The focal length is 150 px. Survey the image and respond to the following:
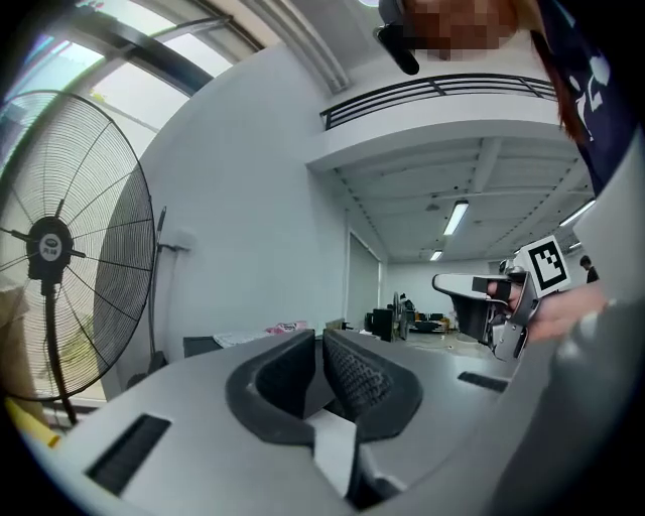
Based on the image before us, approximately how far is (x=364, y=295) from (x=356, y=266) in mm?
1054

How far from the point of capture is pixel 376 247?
456.8 cm

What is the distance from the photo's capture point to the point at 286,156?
4.440 feet

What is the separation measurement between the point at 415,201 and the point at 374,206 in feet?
2.603

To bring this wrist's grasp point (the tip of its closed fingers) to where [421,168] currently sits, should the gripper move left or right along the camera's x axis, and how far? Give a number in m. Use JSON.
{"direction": "right", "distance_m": 1.414}

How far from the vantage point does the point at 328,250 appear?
6.590 ft

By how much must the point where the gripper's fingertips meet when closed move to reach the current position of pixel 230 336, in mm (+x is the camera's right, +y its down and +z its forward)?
(-383, 284, 424)

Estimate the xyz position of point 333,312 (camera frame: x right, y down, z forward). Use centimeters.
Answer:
(17.3, 82.8, 208.2)

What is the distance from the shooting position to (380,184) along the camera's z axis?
224.0 cm

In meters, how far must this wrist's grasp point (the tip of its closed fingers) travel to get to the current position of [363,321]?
4.563

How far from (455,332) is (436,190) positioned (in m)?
5.589

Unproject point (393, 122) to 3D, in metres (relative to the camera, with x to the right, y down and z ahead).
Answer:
(0.720, -1.316, 1.142)

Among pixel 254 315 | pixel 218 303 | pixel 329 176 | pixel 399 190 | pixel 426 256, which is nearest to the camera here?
pixel 218 303

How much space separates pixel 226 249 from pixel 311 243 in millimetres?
964

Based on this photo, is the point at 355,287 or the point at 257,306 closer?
the point at 257,306

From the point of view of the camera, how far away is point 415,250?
4.980 meters

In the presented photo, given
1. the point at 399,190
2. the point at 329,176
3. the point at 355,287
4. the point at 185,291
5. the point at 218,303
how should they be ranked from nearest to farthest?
the point at 185,291 < the point at 218,303 < the point at 329,176 < the point at 399,190 < the point at 355,287

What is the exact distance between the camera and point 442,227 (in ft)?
10.551

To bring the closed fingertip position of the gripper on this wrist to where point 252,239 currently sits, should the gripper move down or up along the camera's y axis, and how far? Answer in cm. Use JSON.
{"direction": "up", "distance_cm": 16.5}

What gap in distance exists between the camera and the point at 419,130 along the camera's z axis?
1.035 meters

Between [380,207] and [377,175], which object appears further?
[380,207]

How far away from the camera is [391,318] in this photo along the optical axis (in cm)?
314.4

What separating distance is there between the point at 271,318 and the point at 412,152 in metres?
2.424

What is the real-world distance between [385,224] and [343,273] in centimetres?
193.2

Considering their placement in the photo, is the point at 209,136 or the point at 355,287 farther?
the point at 355,287

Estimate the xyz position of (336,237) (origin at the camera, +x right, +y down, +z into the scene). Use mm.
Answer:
(225, -260, 2230)

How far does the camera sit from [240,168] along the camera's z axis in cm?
93.9
